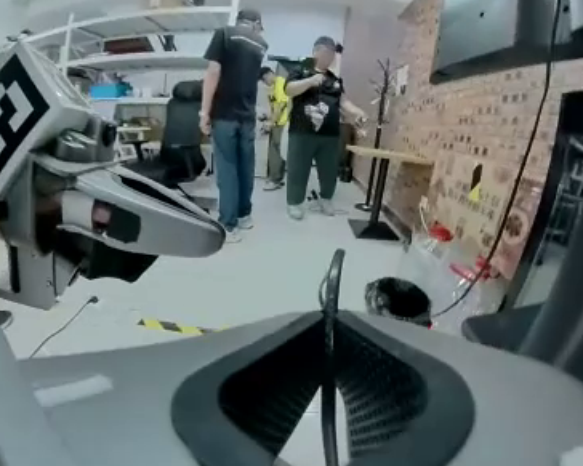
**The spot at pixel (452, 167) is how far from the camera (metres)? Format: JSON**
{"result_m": 0.81}

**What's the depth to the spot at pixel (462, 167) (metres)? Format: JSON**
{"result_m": 0.75}

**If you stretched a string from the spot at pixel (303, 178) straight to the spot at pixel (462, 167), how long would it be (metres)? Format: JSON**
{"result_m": 1.53}

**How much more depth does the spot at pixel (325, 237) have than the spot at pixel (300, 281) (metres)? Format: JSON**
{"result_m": 0.55}

